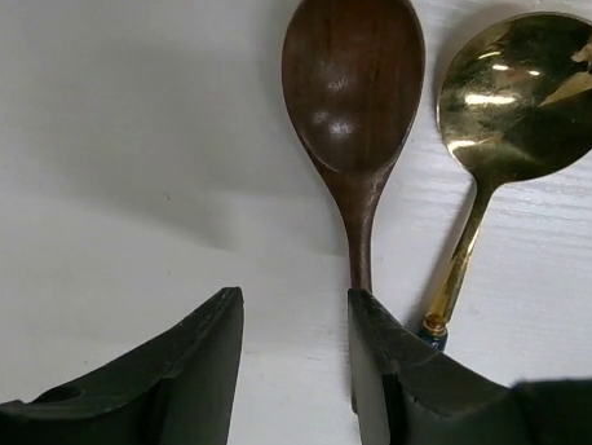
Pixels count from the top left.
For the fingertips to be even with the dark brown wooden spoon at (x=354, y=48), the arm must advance 1.8 centimetres.
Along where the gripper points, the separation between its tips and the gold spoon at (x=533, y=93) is 2.0 centimetres.
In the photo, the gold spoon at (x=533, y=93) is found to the right of the gripper.
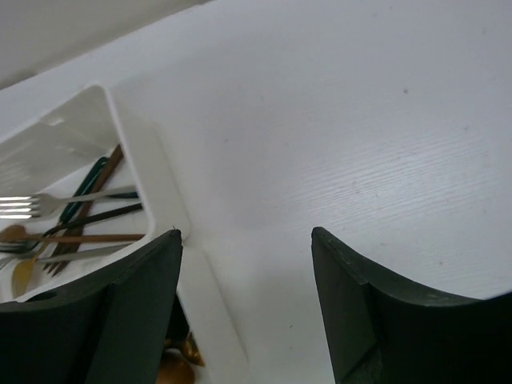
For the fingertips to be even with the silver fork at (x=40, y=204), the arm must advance 12.7 centimetres.
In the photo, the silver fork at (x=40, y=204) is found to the left of the gripper.
